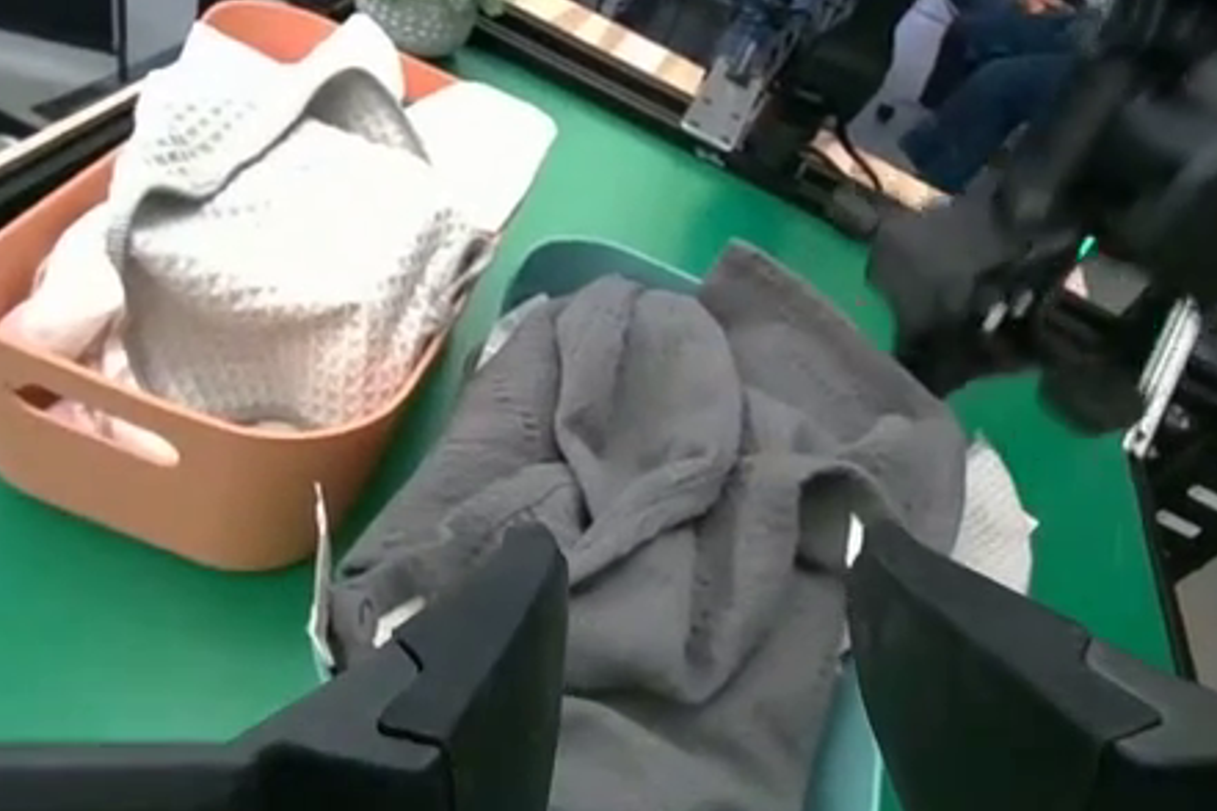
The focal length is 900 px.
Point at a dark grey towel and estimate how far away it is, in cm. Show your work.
Pixel: (683, 423)
Endpoints: (462, 403), (837, 666)
Size in the image = √((837 - 462)² + (666 - 403)²) = 458 px
Actual size ≈ 16.6 cm
Distance = focal length × actual size / size in the image = 900 × 16.6 / 458 = 32.6 cm
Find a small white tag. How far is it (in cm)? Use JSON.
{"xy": [321, 624], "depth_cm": 25.0}
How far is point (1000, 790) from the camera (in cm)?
7.0
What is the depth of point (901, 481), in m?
0.338
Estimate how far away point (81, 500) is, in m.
0.360
